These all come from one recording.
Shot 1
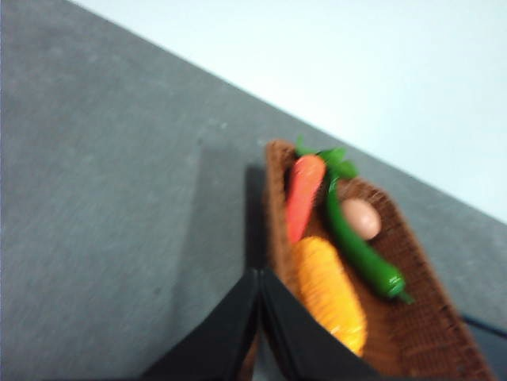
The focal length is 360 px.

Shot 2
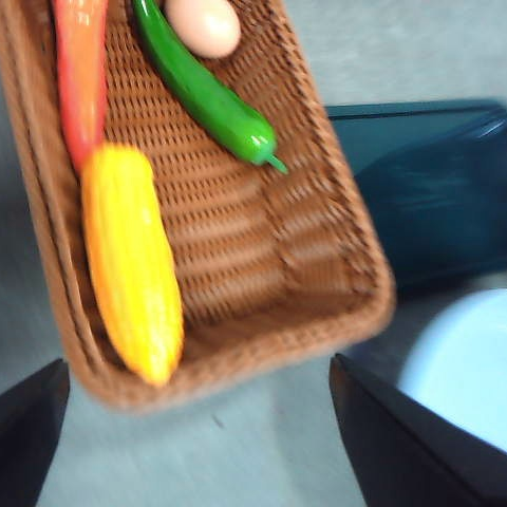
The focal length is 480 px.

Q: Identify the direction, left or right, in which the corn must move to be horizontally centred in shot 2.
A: right
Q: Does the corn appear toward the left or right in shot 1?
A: right
